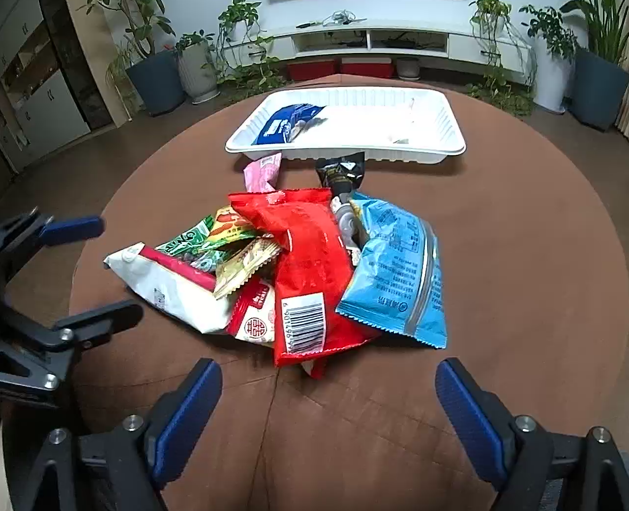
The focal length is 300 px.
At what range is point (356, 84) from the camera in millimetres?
518

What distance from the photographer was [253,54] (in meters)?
1.751

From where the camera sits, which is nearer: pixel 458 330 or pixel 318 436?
pixel 318 436

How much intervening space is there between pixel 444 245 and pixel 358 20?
2076 millimetres

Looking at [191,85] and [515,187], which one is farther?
[191,85]

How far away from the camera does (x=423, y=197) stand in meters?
0.275

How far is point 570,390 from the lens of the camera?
133mm

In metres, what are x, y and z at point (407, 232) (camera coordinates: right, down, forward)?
(0.059, -0.015, 0.184)

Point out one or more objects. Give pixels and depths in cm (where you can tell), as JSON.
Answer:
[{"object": "ribbed white plastic tray", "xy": [443, 145]}, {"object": "matt brown cloth tabletop", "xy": [522, 258], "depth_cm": 21.1}, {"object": "round brown table", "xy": [522, 283], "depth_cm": 19.6}]

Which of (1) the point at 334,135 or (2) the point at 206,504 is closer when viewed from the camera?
(2) the point at 206,504

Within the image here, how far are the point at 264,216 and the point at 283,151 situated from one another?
19.9 centimetres

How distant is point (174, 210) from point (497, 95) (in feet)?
6.341

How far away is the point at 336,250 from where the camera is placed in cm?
17.2

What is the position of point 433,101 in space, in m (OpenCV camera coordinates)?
(0.180, -0.242, 0.400)

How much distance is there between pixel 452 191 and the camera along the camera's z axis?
0.276 meters

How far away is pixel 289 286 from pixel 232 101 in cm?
217.8

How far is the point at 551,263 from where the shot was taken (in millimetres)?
201

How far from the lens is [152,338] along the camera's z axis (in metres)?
0.215
